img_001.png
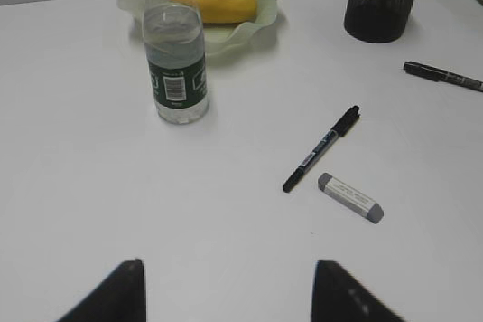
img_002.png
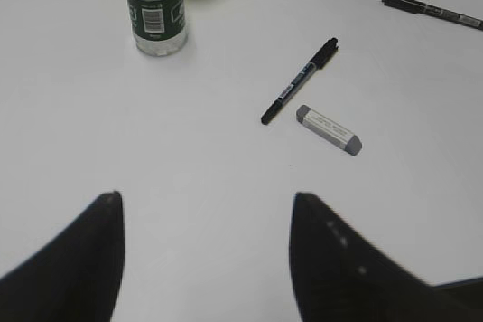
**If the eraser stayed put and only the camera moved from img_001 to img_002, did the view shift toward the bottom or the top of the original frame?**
the bottom

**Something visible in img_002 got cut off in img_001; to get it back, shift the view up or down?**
down

